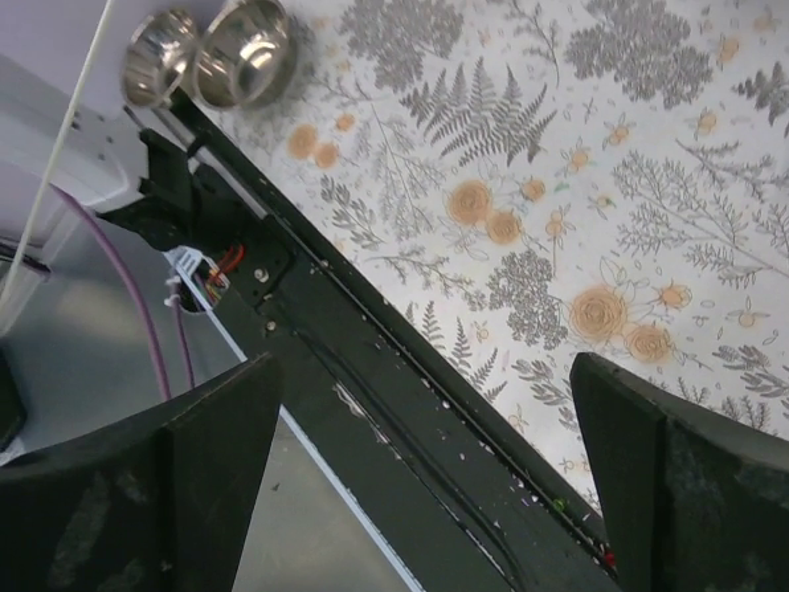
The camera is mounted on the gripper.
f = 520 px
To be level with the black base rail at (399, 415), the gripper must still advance 13.1 centimetres.
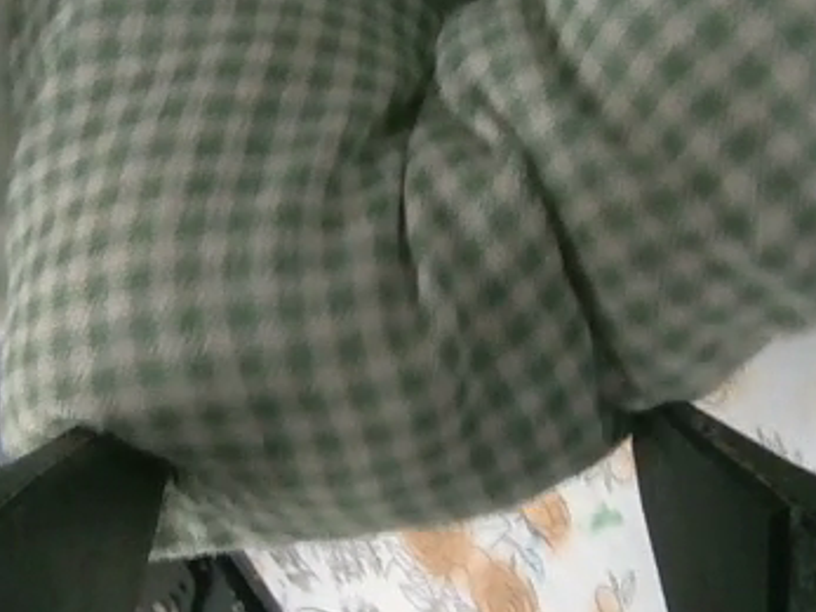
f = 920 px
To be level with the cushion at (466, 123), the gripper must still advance 2.2 centimetres.
